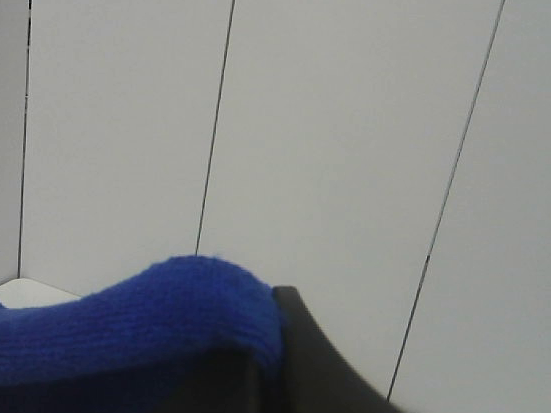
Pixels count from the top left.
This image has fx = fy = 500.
I'm trying to figure out if the point at (547, 108) or the point at (201, 141) is closer to the camera. Which? point at (547, 108)
Find the depth of the point at (410, 179). In metres, please. Digits only. 0.641
So how far is the point at (201, 141) from the point at (104, 20) in metres? Digits only. 0.219
How far away does the point at (161, 194) sit from the point where this was shot in metres? Digits only. 0.761
Please report the distance between the lens and the point at (213, 162). In metres, please. Digits only. 0.718
Need depth of the point at (104, 20) from the camera. In metres, please. Digits only. 0.705
camera to the point at (523, 162) distance pls
In metres, please. Digits only. 0.600
